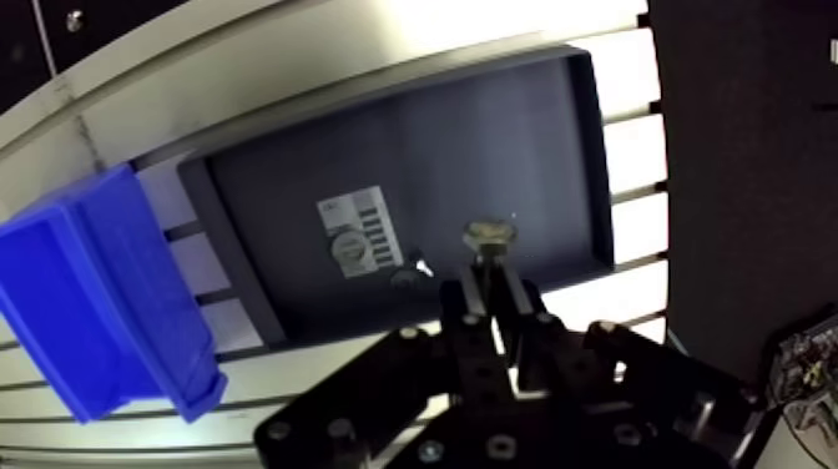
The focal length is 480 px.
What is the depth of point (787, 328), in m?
1.540
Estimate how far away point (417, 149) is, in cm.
24.2
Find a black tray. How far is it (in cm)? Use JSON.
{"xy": [523, 162], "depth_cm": 24.5}
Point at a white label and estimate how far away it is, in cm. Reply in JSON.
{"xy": [362, 222], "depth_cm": 26.1}
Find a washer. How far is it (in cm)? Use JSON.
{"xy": [349, 252], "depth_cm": 27.0}
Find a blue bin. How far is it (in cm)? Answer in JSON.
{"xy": [89, 312], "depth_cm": 29.5}
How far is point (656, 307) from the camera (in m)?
0.299
